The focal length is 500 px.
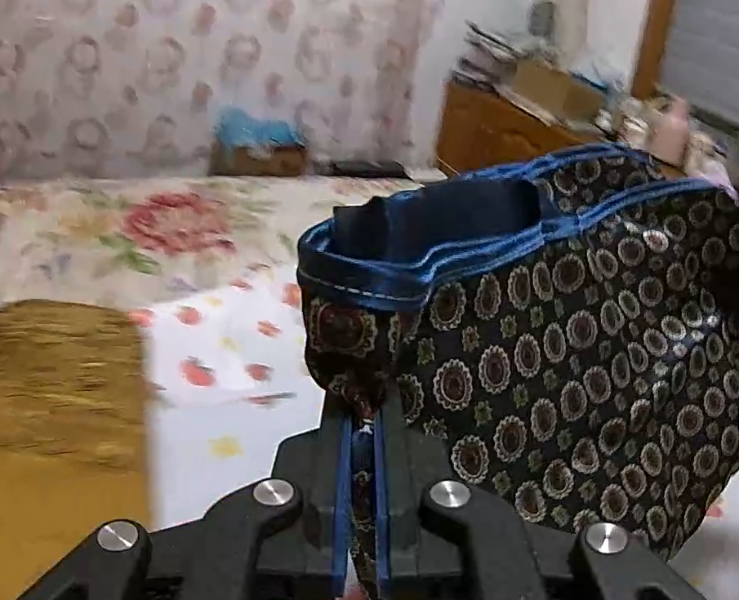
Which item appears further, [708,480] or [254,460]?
[254,460]

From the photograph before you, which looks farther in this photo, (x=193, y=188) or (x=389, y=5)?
(x=389, y=5)

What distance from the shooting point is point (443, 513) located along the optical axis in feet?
0.242

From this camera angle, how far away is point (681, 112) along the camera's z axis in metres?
1.361

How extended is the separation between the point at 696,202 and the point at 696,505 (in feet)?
0.521

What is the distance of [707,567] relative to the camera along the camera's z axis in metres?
0.249

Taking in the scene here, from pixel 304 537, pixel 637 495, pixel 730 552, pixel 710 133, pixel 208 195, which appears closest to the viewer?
pixel 304 537

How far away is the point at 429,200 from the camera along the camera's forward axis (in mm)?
123

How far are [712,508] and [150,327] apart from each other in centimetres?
64.1

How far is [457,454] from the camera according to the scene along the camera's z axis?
0.412 ft

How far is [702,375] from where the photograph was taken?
8.02 inches

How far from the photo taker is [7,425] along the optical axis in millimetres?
206

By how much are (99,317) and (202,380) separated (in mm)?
356

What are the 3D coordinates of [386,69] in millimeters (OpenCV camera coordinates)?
(72, -919, 1874)

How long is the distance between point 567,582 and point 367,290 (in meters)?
0.067

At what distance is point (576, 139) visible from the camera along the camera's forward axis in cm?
147.6

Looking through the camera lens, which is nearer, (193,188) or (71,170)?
(193,188)

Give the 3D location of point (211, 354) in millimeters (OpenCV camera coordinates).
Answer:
(-210, 74, 648)

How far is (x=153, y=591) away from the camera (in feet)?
0.203

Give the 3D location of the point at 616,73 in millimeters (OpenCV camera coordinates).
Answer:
(967, -868, 1649)

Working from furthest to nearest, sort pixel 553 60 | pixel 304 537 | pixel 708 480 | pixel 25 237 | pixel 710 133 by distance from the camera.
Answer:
pixel 553 60
pixel 710 133
pixel 25 237
pixel 708 480
pixel 304 537

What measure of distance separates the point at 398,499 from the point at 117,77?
6.118ft

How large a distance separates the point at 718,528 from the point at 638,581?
33.6cm
